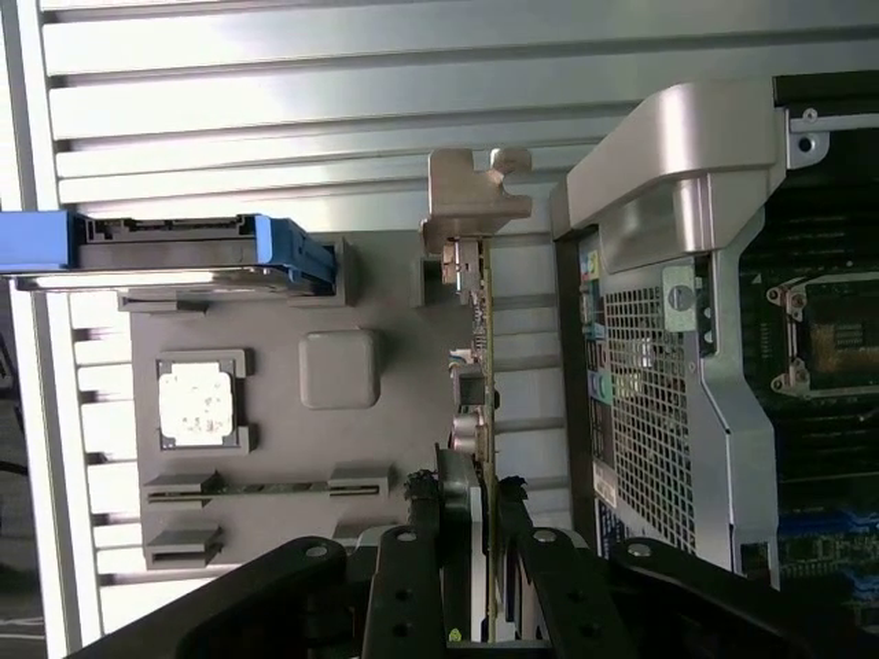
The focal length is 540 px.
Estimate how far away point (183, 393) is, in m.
0.325
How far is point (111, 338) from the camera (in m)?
0.343
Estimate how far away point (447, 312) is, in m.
0.342
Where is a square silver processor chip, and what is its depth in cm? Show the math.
Position in the image: (197, 405)
Edge pixels: (194, 362), (197, 446)
Size in the image = √((197 − 194)² + (446 − 362)²) = 84 px
Physical size ≈ 5.1 cm
Distance = focal length × physical size ÷ size in the image = 540 × 5.1 ÷ 84 = 32.8 cm
